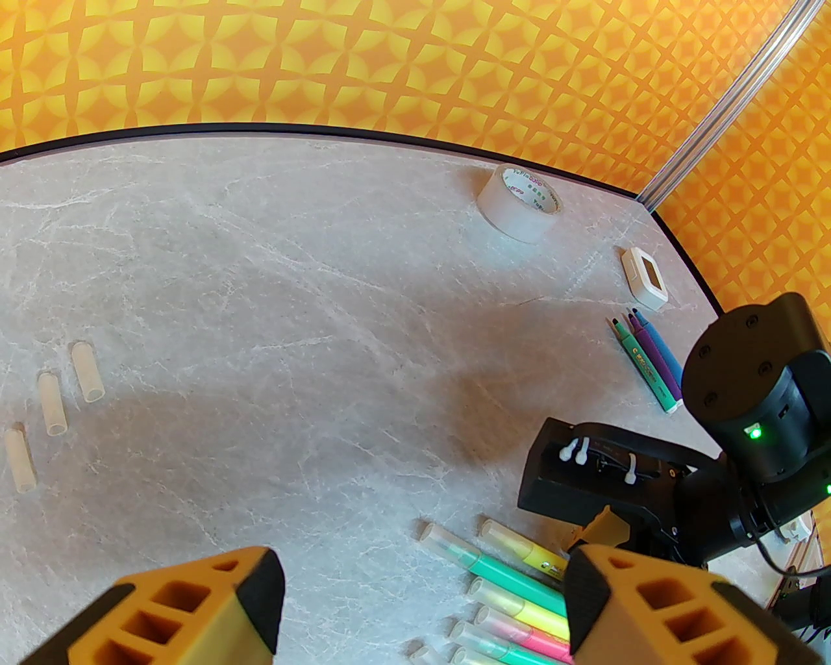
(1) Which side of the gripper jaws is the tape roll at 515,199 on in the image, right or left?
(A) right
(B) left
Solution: (A)
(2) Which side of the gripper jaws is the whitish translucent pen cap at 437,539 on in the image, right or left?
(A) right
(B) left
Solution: (A)
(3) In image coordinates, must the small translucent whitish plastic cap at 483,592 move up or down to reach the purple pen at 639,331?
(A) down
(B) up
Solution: (B)
